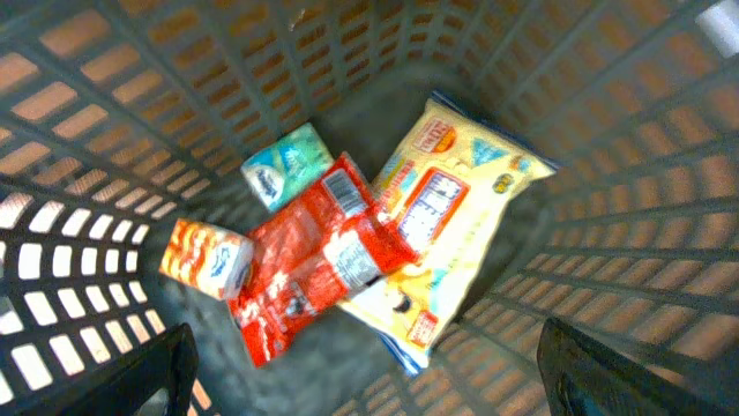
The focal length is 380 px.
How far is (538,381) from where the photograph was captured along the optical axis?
0.197m

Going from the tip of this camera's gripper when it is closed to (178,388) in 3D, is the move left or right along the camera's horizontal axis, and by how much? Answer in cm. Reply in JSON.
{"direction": "left", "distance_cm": 4.5}

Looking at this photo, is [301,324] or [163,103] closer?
[163,103]

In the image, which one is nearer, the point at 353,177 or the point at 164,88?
the point at 164,88

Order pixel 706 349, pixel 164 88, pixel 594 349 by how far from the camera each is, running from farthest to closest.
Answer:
pixel 164 88 → pixel 706 349 → pixel 594 349

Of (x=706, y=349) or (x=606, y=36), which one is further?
(x=606, y=36)

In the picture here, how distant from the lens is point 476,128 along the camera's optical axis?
1.121 feet

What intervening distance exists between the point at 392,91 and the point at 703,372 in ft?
1.040

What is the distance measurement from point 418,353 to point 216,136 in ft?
0.767

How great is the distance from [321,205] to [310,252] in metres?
0.042

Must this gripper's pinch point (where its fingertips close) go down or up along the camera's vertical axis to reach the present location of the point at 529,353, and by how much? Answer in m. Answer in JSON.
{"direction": "down", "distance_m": 0.053}

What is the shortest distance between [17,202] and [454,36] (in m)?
0.338

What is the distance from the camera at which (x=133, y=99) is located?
211 mm

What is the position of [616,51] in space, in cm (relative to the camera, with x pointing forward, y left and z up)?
(22.2, -14.7, 9.4)

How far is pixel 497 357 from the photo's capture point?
0.244 metres

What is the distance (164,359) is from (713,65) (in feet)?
0.858

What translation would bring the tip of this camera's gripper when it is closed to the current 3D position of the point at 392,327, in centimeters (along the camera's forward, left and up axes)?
(21.4, -1.8, -6.4)

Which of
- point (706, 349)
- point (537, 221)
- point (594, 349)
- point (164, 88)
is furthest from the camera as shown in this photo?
point (537, 221)

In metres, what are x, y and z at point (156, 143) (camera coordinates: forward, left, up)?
(0.256, 0.148, 0.045)

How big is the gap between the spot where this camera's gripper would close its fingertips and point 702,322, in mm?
161

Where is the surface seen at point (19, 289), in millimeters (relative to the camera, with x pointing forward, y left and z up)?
(227, 215, -49)

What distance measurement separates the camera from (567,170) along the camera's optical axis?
0.320 metres

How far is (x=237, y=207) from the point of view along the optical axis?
1.185ft

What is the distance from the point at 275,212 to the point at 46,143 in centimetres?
18.3

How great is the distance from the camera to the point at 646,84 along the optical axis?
0.219 metres

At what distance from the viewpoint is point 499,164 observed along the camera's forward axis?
32.2cm

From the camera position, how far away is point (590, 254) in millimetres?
277
